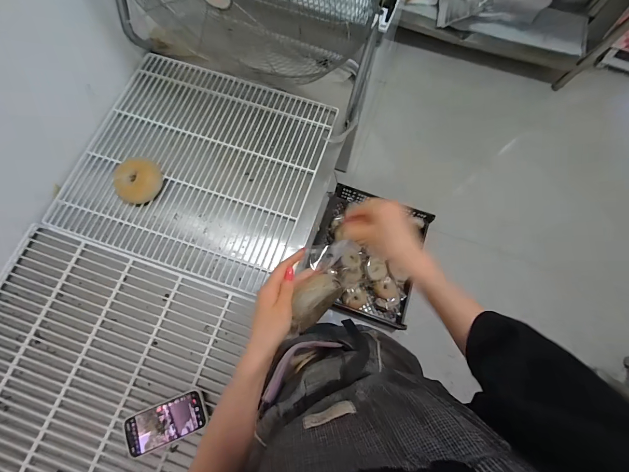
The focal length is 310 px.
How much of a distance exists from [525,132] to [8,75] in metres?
2.421

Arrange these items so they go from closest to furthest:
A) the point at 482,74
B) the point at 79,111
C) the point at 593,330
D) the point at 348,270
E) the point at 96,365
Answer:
1. the point at 96,365
2. the point at 79,111
3. the point at 348,270
4. the point at 593,330
5. the point at 482,74

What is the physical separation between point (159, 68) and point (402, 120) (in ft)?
4.777

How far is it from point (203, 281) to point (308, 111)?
0.506 meters

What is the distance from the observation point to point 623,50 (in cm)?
167.9

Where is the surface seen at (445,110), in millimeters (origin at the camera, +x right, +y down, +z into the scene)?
(864, -830, 2026)

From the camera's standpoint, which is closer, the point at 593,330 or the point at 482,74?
the point at 593,330

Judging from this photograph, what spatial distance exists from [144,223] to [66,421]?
41.6cm

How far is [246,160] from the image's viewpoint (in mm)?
771

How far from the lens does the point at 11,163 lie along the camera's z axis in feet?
2.105

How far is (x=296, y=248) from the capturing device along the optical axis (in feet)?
2.351

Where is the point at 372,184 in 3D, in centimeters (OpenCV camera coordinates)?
(34.0, -30.0, 180.2)

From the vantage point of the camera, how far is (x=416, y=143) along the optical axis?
1964 millimetres

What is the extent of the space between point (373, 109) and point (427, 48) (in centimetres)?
47.6

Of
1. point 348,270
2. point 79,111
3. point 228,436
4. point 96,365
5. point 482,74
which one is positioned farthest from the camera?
point 482,74

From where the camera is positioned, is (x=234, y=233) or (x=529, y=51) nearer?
(x=234, y=233)

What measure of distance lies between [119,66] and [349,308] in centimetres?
115.1

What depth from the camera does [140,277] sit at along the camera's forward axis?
2.262ft

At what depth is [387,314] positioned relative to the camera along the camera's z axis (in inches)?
54.23

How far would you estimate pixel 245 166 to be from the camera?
2.513ft

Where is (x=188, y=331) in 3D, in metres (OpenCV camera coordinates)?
(-0.271, 0.204, 0.661)

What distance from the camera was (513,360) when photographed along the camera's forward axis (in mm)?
321

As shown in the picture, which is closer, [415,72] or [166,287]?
[166,287]
